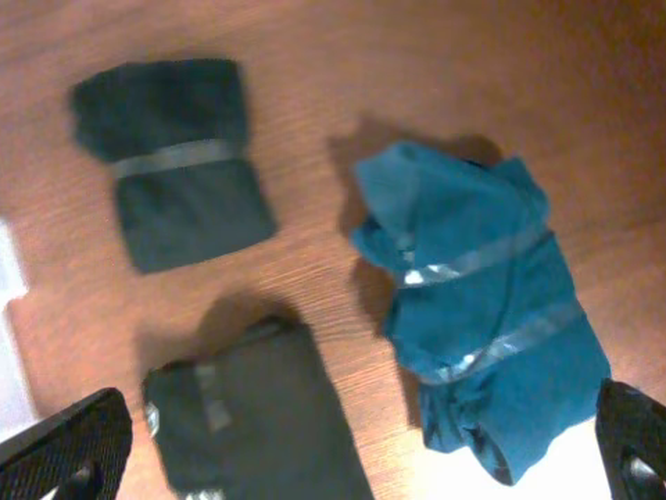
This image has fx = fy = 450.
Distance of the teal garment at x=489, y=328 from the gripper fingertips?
8.7 inches

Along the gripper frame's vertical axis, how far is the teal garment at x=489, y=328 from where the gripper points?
down 3.8 inches

